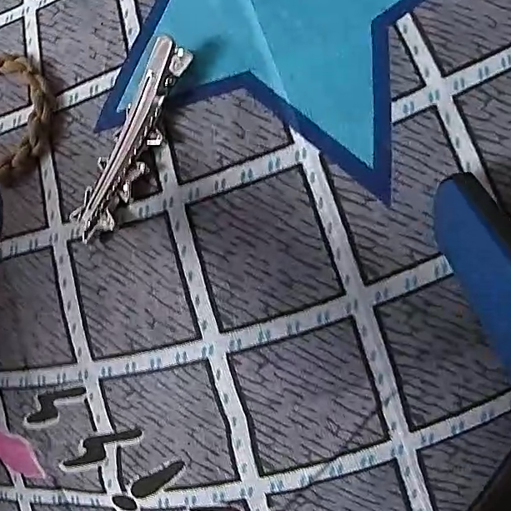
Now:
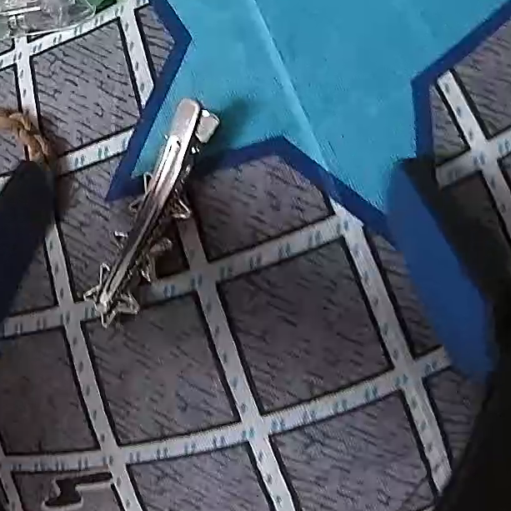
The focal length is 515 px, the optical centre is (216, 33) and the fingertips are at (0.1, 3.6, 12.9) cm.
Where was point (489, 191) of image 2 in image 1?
[444, 126]
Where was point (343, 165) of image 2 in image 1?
[304, 98]
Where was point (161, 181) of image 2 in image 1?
[136, 115]
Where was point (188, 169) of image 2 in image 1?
[161, 103]
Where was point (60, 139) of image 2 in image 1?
[58, 79]
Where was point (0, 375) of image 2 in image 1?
out of view
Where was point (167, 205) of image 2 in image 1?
[141, 136]
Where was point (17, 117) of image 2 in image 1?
[22, 61]
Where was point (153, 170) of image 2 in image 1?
[133, 104]
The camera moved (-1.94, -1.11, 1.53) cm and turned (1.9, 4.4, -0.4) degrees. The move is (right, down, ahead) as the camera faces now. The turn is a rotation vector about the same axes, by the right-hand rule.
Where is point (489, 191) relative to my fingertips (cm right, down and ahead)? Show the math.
Same point in image 1: (444, 126)
Lens distortion: too large to triangulate
Estimated depth ≈ 11.3 cm
Right of the camera ≈ 7.0 cm
Down from the camera ≈ 4.0 cm
From the fingertips = (right, down, depth) - fingertips = (7.0, 4.0, 11.3) - (0.1, 3.6, 12.9) = (6.9, 0.4, -1.6) cm
Between the fingers? no
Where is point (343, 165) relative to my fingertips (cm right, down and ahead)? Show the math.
Same point in image 1: (304, 98)
Lens distortion: small
Without the rotation = (304, 98) rotated by (-1.9, -4.4, 0.4) degrees = (264, 115)
Disparity in x = 264 - 343 = -79 px
Pixels from centre = 264 - 216 = 48 px
Depth = (focal length * move right - pixels from centre * move ahead) / disparity = (515 * (-1.94) - 48 * 1.53) / (-79) = (-999.1 - 73.44) / (-79) = -1072.54 / (-79) = 13.6 cm
Right of the camera ≈ 3.5 cm
Down from the camera ≈ 3.6 cm
From the fingertips = (right, down, depth) - fingertips = (3.5, 3.6, 13.6) - (0.1, 3.6, 12.9) = (3.4, 0.0, 0.7) cm
Between the fingers? maybe
